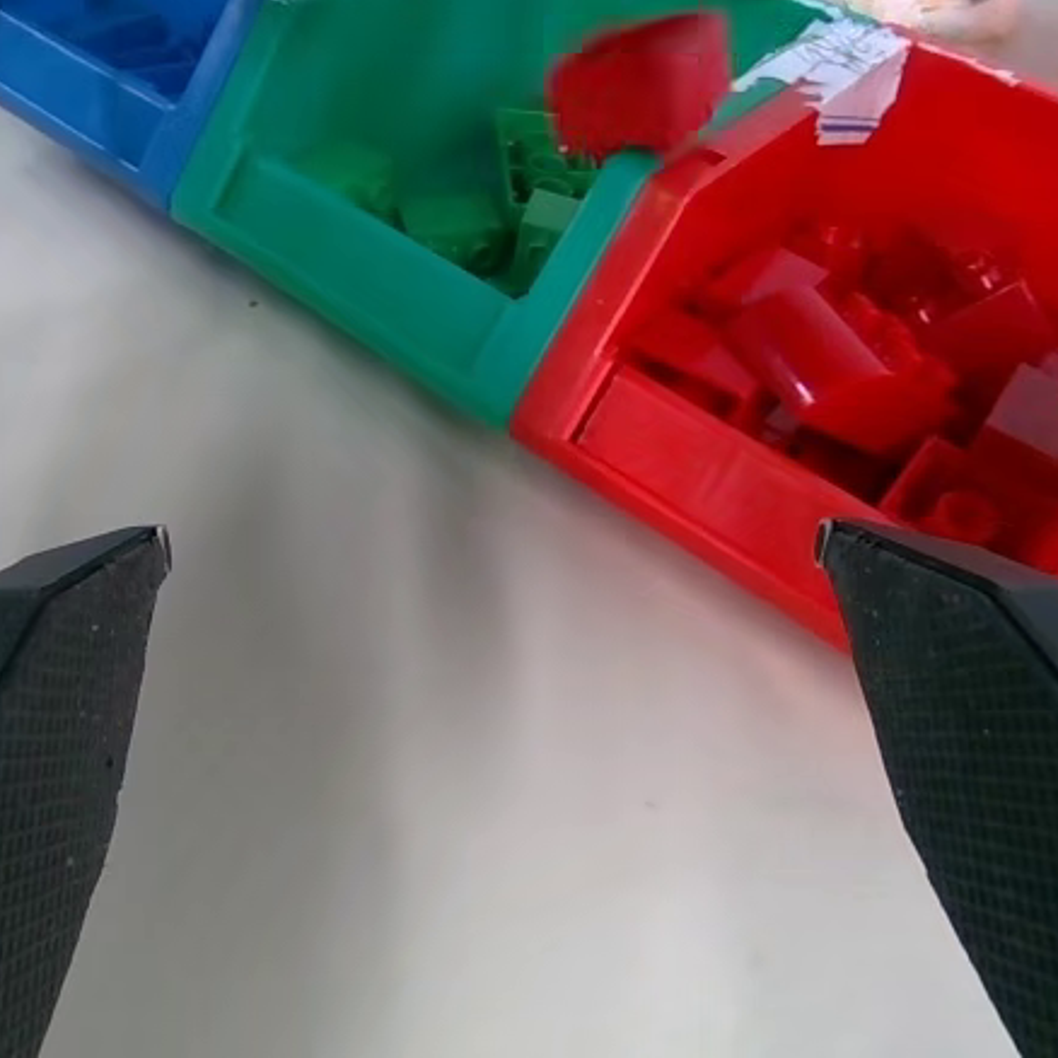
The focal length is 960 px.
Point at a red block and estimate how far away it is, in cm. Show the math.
Pixel: (641, 80)
Edge pixels: (549, 106), (728, 76)
Span in pixels = √((728 - 549)² + (106 - 76)²) = 181 px
Real span ≈ 4.0 cm
Distance = focal length · real span / span in pixels = 960 · 4.0 / 181 = 21.2 cm
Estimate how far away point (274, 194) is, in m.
0.252
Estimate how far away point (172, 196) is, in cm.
26.6
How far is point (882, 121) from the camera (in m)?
0.285
